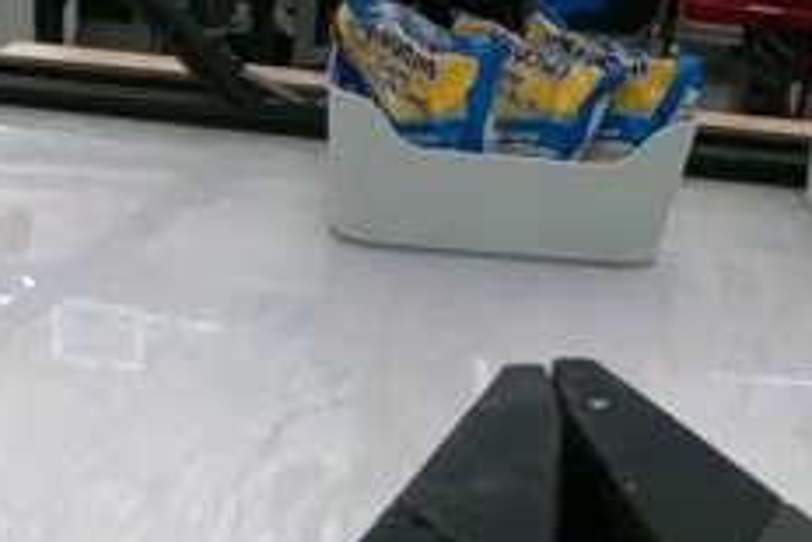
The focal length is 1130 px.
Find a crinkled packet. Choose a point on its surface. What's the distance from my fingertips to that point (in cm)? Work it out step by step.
Where the fingertips would meet: pixel (541, 405), depth ≈ 10.9 cm
Crinkled packet: pixel (421, 68), depth ≈ 55.7 cm
Ahead = object depth - fingertip depth = 55.7 - 10.9 = 44.8 cm
Right of the fingertips ≈ -1.6 cm
Down from the fingertips ≈ -9.0 cm
Total distance = sqrt(ahead^2 + right^2 + down^2) = sqrt(44.8^2 + (-1.6)^2 + (-9.0)^2) = 45.7 cm
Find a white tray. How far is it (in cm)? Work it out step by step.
Location: (432, 201)
Opposite edges: (326, 163), (675, 197)
Size in pixels = sqrt((675 - 326)^2 + (197 - 163)^2) = 351 px
True size ≈ 18.1 cm
Distance = focal length * true size / size in pixels = 1130 * 18.1 / 351 = 58.3 cm
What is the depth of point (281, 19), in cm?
293.5
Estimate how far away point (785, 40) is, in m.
3.320
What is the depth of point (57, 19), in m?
2.880
